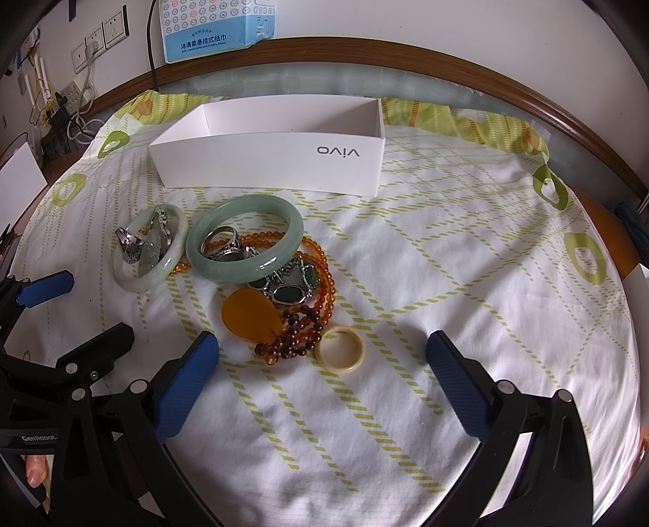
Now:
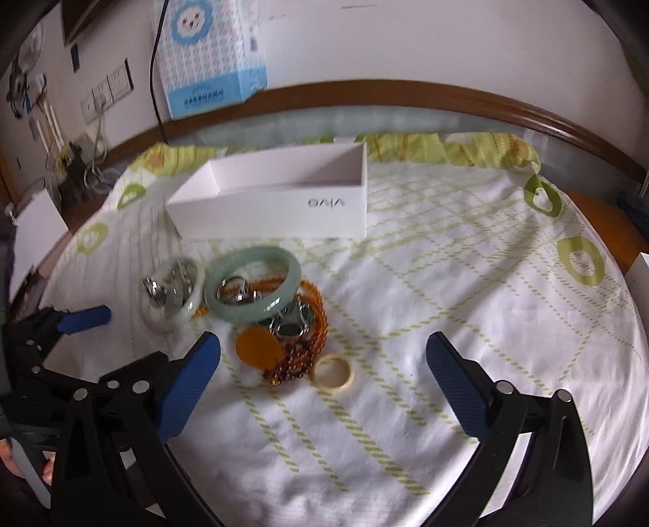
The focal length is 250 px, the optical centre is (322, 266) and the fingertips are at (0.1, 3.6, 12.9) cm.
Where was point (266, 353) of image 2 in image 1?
[260, 323]
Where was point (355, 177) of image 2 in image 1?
[368, 131]
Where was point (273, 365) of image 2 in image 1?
[269, 338]
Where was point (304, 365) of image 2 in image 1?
[308, 340]
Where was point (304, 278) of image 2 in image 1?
[306, 234]
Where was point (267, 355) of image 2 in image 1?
[261, 325]
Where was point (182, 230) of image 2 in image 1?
[165, 176]
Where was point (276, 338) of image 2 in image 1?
[272, 304]
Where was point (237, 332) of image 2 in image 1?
[223, 294]
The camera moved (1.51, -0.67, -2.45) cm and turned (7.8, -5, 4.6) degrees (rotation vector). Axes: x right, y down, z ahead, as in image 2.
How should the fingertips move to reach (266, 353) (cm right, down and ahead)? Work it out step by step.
Match in image 1: (260, 323)
Lens distortion: small
Without the rotation = (260, 323) rotated by (-7.8, 5, -4.6) degrees = (287, 363)
Disparity in x = 287 - 266 = 21 px
Pixels from centre = 287 - 322 = -35 px
Depth = (focal length · move right - pixels from centre · move ahead) / disparity = (250 · 1.51 - (-35) · (-2.45)) / 21 = (377.5 - 85.75) / 21 = 291.75 / 21 = 13.9 cm
Right of the camera ≈ -3.3 cm
Down from the camera ≈ 5.2 cm
Offset = (right, down, depth) - fingertips = (-3.3, 5.2, 13.9) - (0.1, 3.6, 12.9) = (-3.4, 1.6, 1.0) cm
If I closed now, would that point be between the fingertips? maybe
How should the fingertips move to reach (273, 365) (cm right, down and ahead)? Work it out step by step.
Match in image 1: (269, 338)
Lens distortion: too large to triangulate
Depth by eye ≈ 12.3 cm
Right of the camera ≈ -2.6 cm
Down from the camera ≈ 5.2 cm
Offset = (right, down, depth) - fingertips = (-2.6, 5.2, 12.3) - (0.1, 3.6, 12.9) = (-2.7, 1.6, -0.6) cm
If I closed now, would that point be between the fingertips? maybe
